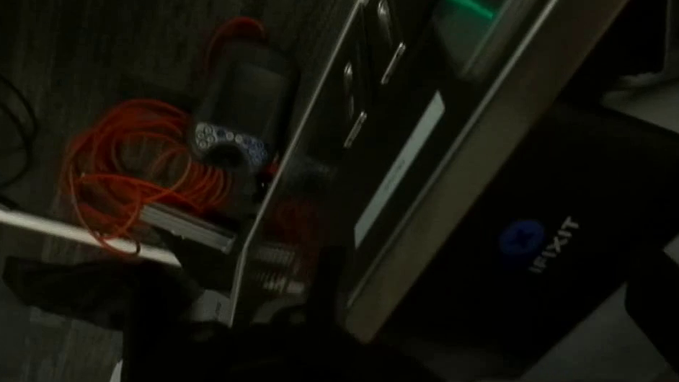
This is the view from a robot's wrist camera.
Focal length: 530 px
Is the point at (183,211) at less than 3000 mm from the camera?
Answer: Yep.
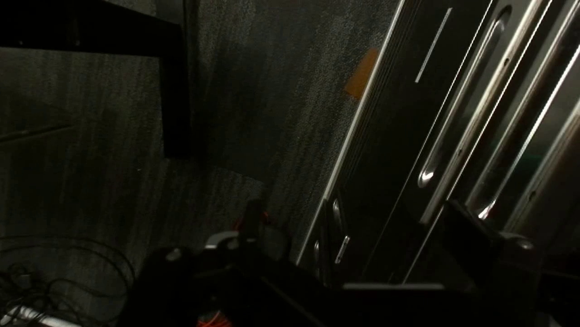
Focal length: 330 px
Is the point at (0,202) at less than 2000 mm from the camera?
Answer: Yep.
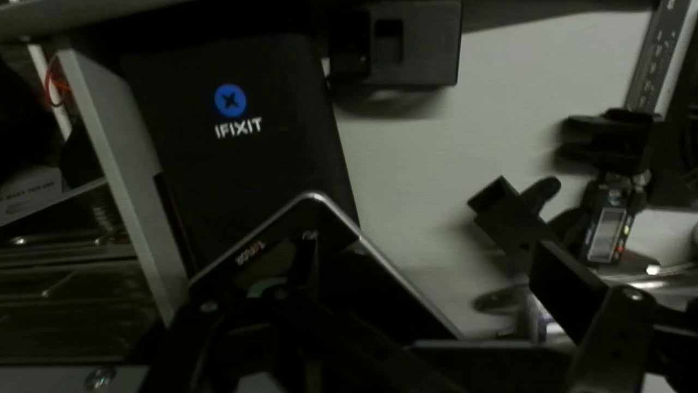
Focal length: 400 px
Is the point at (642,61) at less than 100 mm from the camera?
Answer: Nope.
